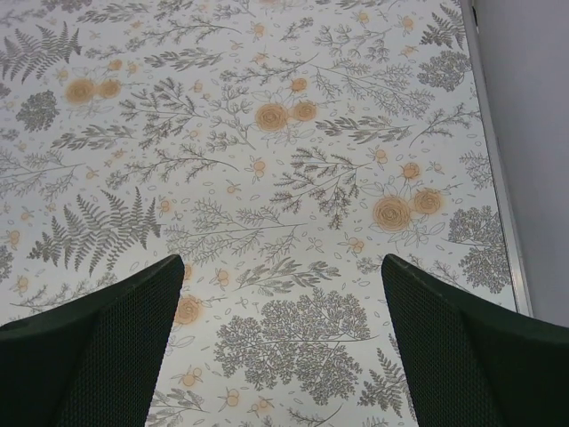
Prompt: Taking pixel x=55, y=353 as the closer one, how much farther is pixel x=460, y=216? A rough figure will do. Say it as you would aloud.
Response: Two hundred ninety-eight millimetres

Prompt: Pixel x=325, y=298 — depth? A rough figure will do. Say it as you would aloud.
Response: Three hundred fifty-three millimetres

Prompt: Relative to the camera, is pixel x=32, y=173 nearer than pixel x=405, y=396? (Y/N)
Response: N

Prompt: Determine whether pixel x=287, y=283 is located at a distance greater than 200 millimetres from the camera. (Y/N)
Response: Y

Prompt: Checking: how far is pixel x=287, y=283 from pixel x=460, y=216? A rough figure will do. Say it as you would aloud.
Response: One hundred ninety-four millimetres

Prompt: In this picture, how far from the camera is pixel x=457, y=261? A rough figure will do. Say it as you would aloud.
Response: Three hundred fifty-three millimetres

